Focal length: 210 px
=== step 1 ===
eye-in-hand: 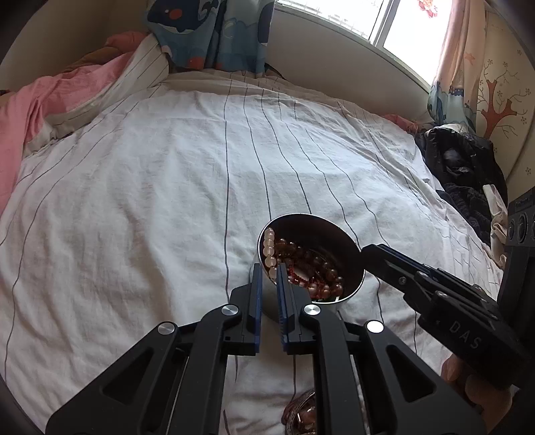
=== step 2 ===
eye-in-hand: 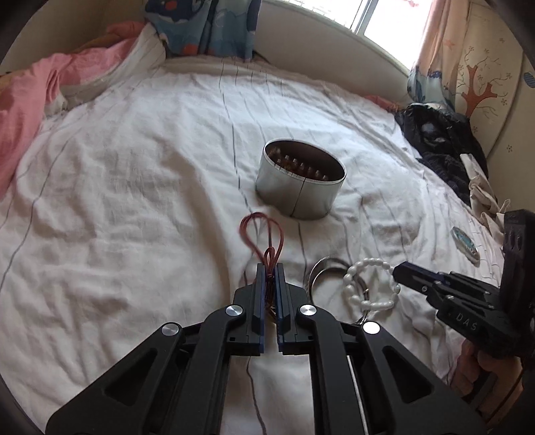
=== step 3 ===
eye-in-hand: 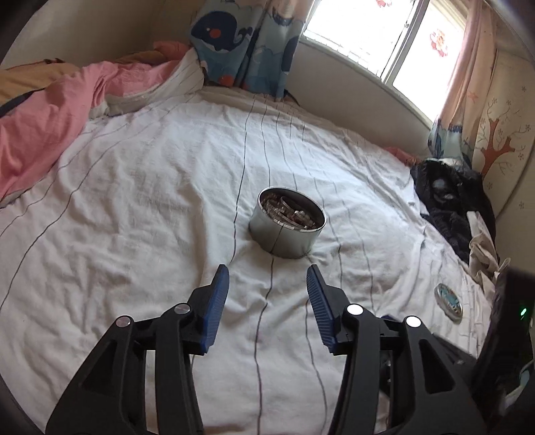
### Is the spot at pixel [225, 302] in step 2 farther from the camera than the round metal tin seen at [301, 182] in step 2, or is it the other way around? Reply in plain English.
Looking at the spot at pixel [225, 302] in step 2 and the round metal tin seen at [301, 182] in step 2, the one further back is the round metal tin seen at [301, 182] in step 2.

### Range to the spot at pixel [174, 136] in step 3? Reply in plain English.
Measured from the camera, the spot at pixel [174, 136] in step 3 is 36.3 centimetres away.

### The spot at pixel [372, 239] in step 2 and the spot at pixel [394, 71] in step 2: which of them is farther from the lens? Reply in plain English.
Of the two, the spot at pixel [372, 239] in step 2 and the spot at pixel [394, 71] in step 2, the farther is the spot at pixel [394, 71] in step 2.

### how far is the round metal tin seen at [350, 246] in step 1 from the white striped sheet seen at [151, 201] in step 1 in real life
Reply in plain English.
Between the white striped sheet seen at [151, 201] in step 1 and the round metal tin seen at [350, 246] in step 1, the distance is 19.9 centimetres.

